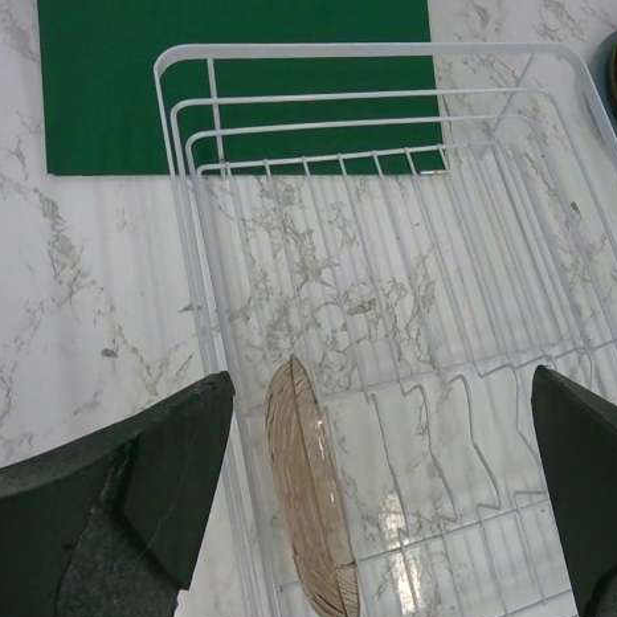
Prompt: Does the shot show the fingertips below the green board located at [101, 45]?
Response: Yes.

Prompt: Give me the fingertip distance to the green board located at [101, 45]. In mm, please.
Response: 393 millimetres.

